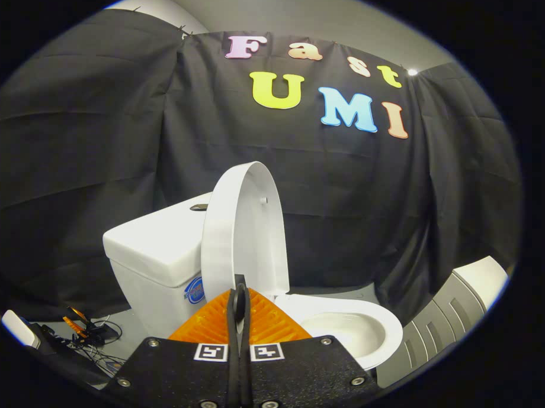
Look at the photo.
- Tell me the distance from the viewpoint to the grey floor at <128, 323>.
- About 63.9 cm.
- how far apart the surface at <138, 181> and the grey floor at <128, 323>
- About 99.2 cm.
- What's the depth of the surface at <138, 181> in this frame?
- About 84.7 cm.
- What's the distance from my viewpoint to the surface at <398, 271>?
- About 112.3 cm.
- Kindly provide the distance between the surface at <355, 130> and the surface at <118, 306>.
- About 191.6 cm.
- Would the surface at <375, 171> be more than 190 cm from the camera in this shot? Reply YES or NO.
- NO.
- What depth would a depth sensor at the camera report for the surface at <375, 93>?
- About 94.1 cm.
